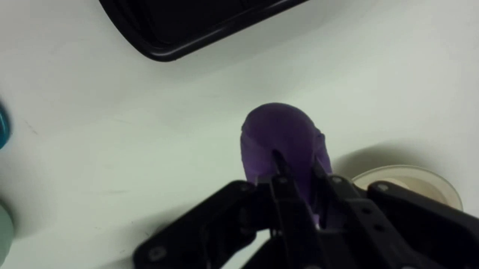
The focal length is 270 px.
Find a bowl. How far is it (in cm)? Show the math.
Position in the image: (415, 177)
Edges: (364, 172), (457, 192)
Apparent size = √((457 − 364)² + (192 − 172)²) = 95 px
Real size ≈ 10.1 cm
Distance from the camera = focal length × real size / apparent size = 270 × 10.1 / 95 = 28.7 cm
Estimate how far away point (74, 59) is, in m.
0.323
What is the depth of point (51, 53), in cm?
32.2
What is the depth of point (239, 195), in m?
0.114
